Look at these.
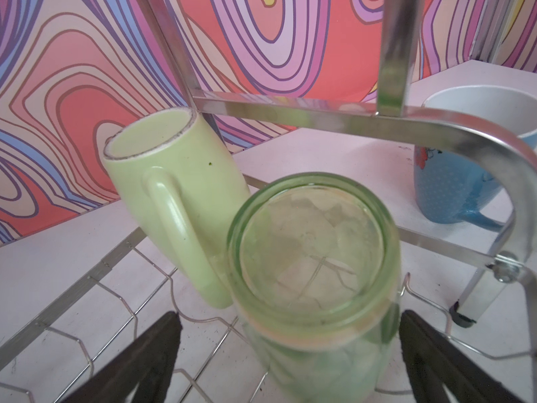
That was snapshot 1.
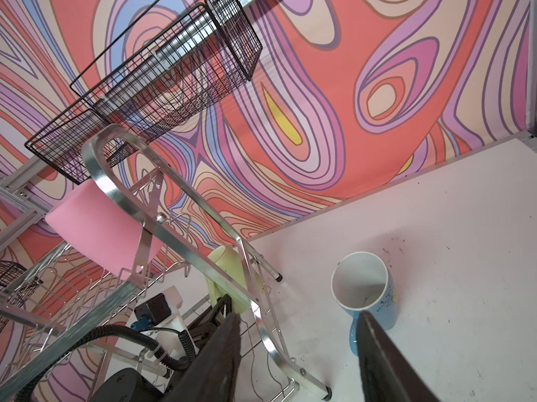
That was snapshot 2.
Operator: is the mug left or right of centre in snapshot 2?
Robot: Right.
